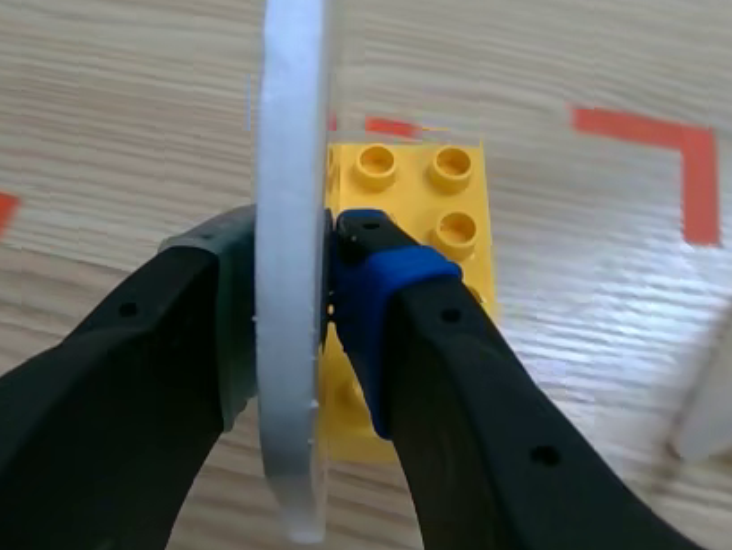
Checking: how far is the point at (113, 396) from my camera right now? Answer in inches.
3.1 in
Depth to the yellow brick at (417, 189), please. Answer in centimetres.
15.8 cm
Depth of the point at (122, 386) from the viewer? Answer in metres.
0.080 m
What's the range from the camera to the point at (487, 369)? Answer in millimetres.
79 mm
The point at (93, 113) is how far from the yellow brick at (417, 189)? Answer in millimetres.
109 mm
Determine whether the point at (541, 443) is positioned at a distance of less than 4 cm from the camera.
no
